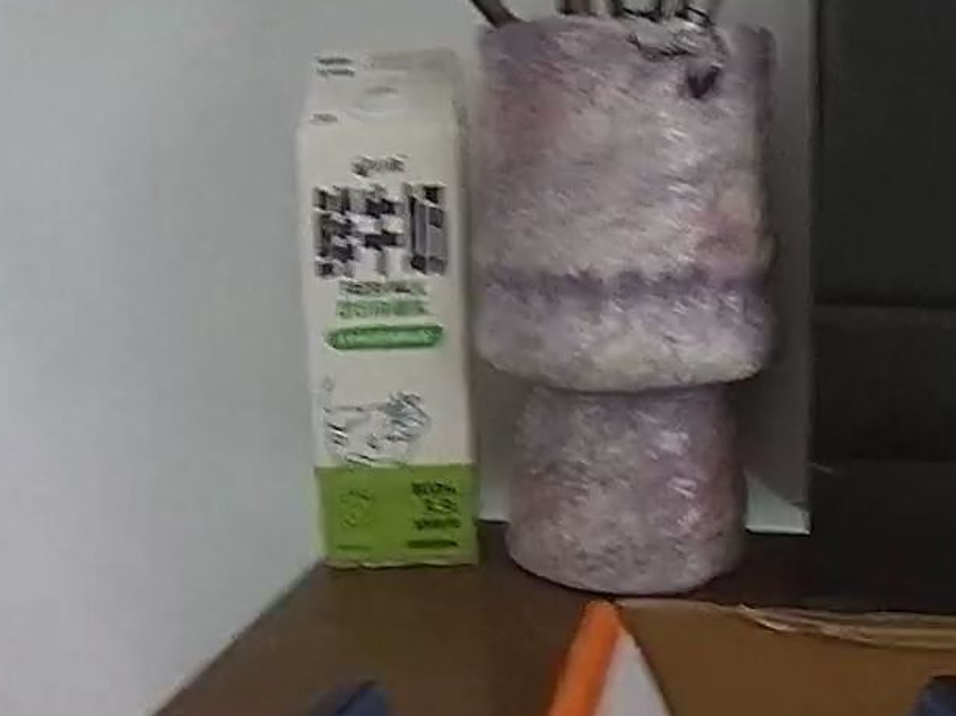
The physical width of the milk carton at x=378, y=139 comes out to 7 cm.
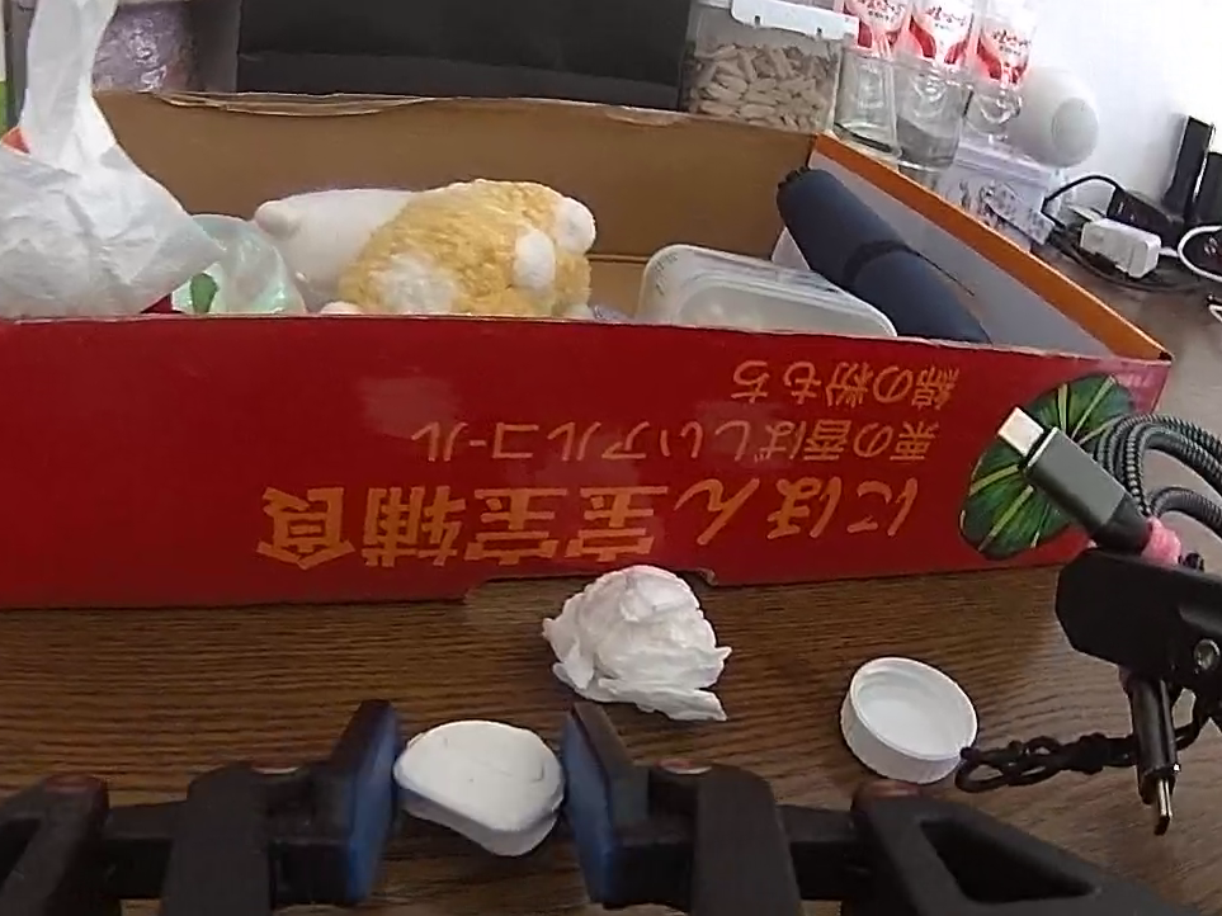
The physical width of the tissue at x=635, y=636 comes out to 4 cm.
